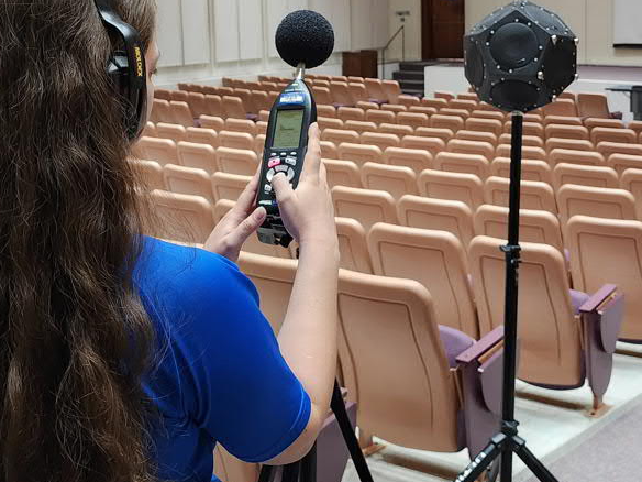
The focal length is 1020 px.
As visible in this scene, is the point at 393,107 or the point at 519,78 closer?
the point at 519,78

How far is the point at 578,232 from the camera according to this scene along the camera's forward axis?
4.44 metres

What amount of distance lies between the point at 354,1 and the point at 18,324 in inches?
735

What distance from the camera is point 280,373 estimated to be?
1.27 m

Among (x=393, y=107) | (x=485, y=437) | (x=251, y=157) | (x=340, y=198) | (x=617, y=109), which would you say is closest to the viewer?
(x=485, y=437)

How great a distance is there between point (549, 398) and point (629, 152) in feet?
11.7

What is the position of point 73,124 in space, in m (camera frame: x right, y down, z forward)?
(-0.29, -0.14, 1.18)

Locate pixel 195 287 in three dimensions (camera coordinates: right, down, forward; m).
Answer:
(-0.15, 0.06, 1.22)

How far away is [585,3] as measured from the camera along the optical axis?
18015 mm

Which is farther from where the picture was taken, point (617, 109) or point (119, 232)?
point (617, 109)

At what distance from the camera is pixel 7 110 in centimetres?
117

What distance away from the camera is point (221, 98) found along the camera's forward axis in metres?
11.7

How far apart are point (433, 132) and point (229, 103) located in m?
3.65

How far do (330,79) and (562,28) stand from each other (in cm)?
1156

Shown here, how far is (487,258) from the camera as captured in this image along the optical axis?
12.9 feet

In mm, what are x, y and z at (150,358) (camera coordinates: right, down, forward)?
(-201, 137, 1200)

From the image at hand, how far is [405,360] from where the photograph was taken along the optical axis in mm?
3262

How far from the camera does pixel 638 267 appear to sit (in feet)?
14.3

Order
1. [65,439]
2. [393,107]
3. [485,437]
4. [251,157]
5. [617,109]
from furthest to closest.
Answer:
[617,109] → [393,107] → [251,157] → [485,437] → [65,439]

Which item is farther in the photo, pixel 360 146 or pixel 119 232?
pixel 360 146

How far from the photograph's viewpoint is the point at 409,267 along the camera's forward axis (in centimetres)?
408

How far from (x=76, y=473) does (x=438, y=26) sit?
763 inches

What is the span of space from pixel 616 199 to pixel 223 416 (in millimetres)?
4128
